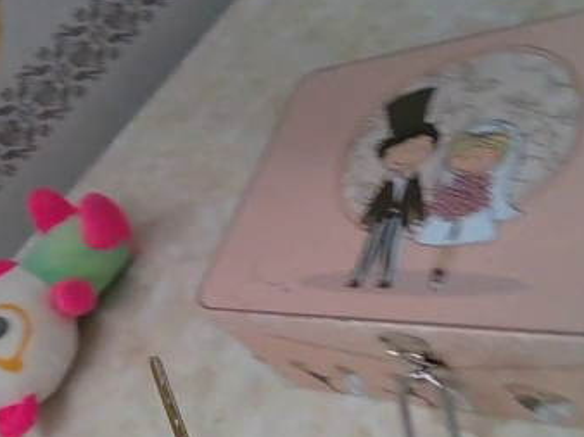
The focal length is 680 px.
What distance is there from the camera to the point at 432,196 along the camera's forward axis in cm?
31.7

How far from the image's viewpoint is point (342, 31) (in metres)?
0.621

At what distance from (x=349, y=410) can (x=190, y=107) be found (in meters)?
0.404

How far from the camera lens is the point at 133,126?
72.9cm

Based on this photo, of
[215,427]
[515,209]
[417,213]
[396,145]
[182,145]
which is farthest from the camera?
[182,145]

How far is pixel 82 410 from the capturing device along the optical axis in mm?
479

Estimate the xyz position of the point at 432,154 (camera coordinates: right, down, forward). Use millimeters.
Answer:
(66, -30, 334)

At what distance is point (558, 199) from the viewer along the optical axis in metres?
0.281

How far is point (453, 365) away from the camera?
0.290 meters

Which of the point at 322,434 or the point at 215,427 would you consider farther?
the point at 215,427

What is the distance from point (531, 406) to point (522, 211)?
0.284 feet

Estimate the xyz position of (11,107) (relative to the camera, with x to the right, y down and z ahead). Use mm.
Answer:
(-304, -121, 719)

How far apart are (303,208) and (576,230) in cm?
13.6

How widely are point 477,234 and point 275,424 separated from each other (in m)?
0.170

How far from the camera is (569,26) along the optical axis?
34.1cm

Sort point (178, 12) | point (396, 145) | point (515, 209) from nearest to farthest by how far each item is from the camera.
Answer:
point (515, 209)
point (396, 145)
point (178, 12)

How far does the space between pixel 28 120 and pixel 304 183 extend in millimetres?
478

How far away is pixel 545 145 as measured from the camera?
303 millimetres

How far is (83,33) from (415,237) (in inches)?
22.48

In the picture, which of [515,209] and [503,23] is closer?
[515,209]

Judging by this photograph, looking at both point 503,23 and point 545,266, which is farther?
point 503,23

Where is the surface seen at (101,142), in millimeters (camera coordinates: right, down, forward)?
(-226, -90, 794)

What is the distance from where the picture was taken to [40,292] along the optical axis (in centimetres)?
49.9
